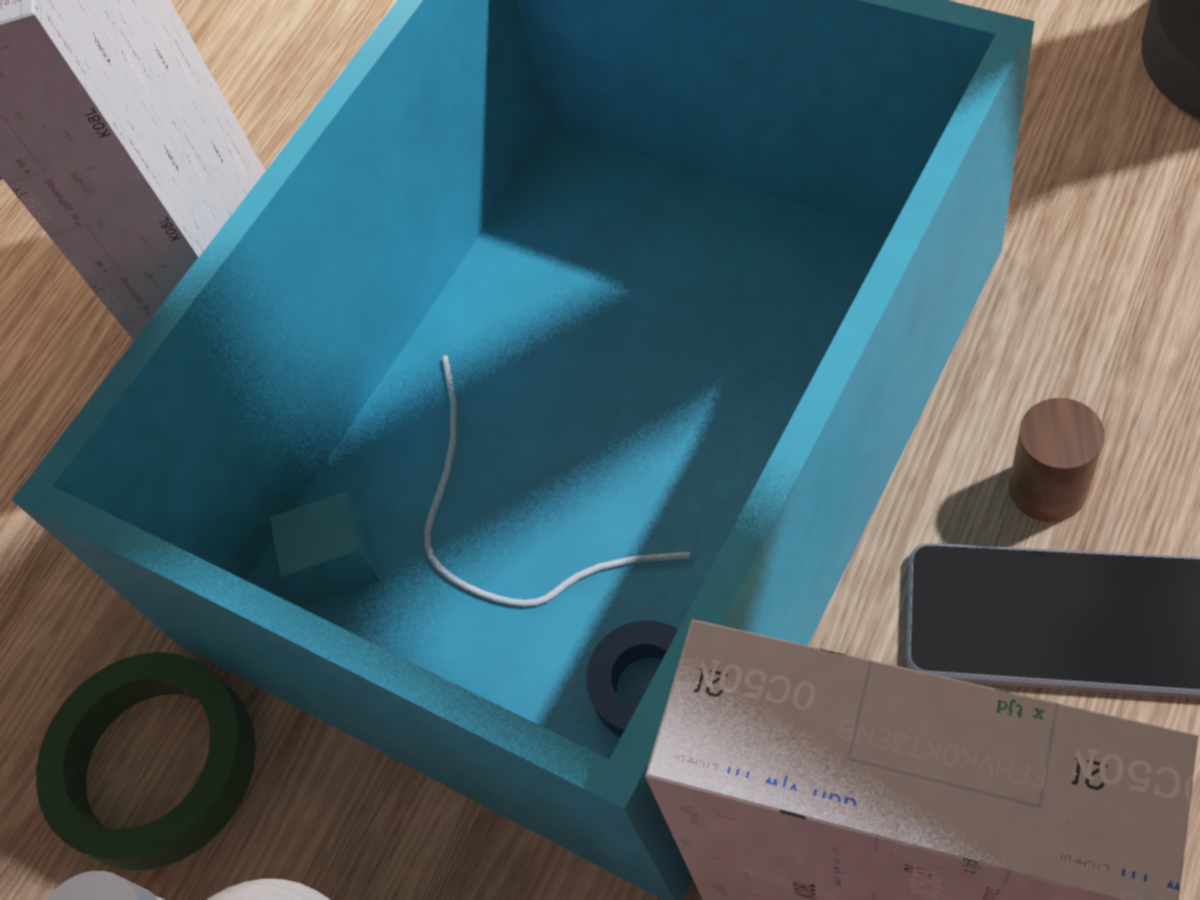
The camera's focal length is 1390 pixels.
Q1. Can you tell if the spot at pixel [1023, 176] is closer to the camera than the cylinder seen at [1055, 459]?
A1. Nope

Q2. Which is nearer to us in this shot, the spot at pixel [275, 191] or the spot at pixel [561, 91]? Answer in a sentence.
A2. The spot at pixel [275, 191] is nearer.

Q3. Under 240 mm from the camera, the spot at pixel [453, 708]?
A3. Nope

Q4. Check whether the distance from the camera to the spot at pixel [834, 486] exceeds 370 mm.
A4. Yep

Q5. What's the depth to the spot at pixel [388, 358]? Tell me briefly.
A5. Looks like 796 mm.

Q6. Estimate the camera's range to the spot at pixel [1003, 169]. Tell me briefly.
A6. 692 mm.

